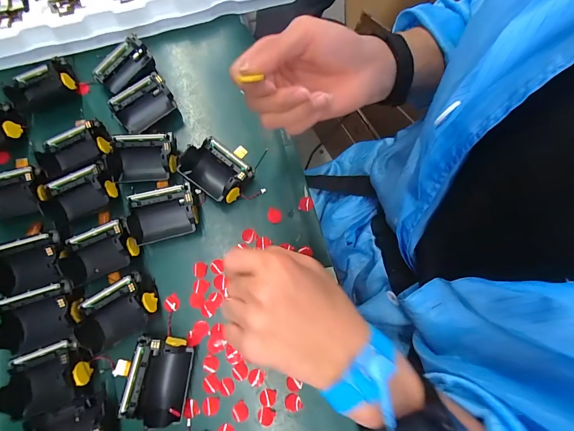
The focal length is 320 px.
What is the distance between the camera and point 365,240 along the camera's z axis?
43.8 cm

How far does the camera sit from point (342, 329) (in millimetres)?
230

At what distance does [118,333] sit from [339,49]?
0.332m

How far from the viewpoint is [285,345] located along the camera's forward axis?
223mm

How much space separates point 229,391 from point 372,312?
217mm

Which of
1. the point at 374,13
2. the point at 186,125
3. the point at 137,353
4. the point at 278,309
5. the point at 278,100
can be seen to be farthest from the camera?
the point at 374,13

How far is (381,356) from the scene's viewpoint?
0.222 meters

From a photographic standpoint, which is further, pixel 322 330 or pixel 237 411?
pixel 237 411

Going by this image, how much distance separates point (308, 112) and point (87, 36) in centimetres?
33.2

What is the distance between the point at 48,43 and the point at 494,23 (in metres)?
0.478

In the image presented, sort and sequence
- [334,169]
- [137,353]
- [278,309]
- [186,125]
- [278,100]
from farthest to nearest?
[334,169] > [186,125] > [137,353] > [278,100] > [278,309]

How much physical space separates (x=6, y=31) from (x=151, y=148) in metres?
0.237

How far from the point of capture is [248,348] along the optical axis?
0.223 metres

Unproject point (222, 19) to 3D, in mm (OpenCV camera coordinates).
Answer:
(-88, -269, 414)

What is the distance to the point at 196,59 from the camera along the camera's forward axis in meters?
0.403

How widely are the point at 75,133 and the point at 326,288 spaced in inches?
12.93

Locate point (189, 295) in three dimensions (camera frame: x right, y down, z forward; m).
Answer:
(-0.105, 0.085, 0.341)

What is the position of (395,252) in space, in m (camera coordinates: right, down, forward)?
(0.132, 0.045, 0.408)

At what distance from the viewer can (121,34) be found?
0.387 metres

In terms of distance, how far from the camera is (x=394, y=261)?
41.2 centimetres

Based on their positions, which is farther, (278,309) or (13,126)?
(13,126)

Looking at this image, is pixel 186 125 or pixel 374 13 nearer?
pixel 186 125

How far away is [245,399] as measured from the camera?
32.5 cm
